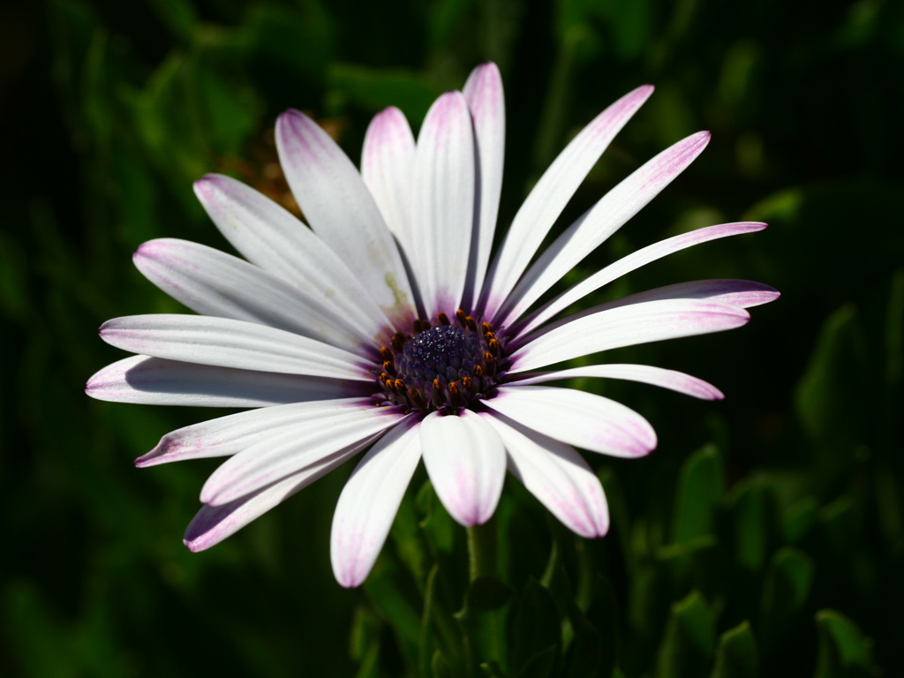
- The green leaf at 836,384 is how far from the camera, in inches?
- 6.4 inches.
- Order the dark blue center florets at 441,365 and the curled petal at 576,418 by distance to the camera: which is closest?
- The curled petal.
- Roughly how far is the pink-tipped petal at 210,385 from the dark blue center florets at 441,365 in the actual scene, in inches?
- 0.9 inches.
- The pink-tipped petal at 210,385 — depth, in inches?
- 5.1 inches.
- Find the distance between the green stem at 482,549 and the camera. Give it in inches.
- 4.9 inches.
- What's the camera depth reading for the point at 879,249, in inches?
- 7.1 inches.
- how far away is the point at 234,580 from the camera in this shot
Give it in inches.
- 7.4 inches.
- closer to camera: the point at 327,184 or the point at 240,45?
- The point at 327,184.
